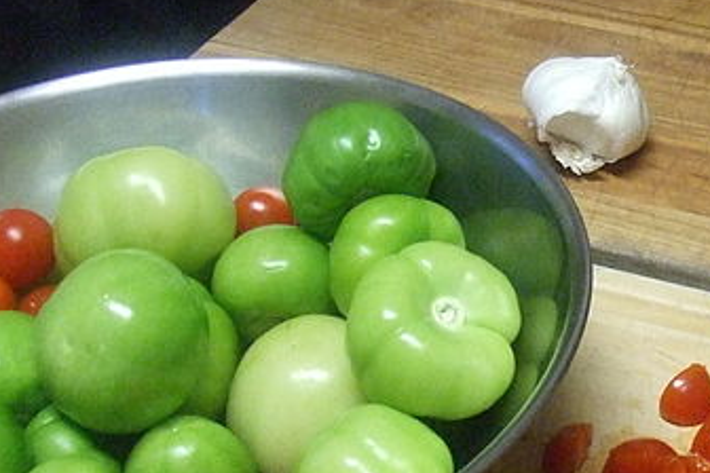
Width of the green tomato located at x=434, y=332 please. Use metres. Leave out the unit. -> 0.067
depth of the green tomato located at x=434, y=332
Use metres. Leave out the unit. -> 0.847
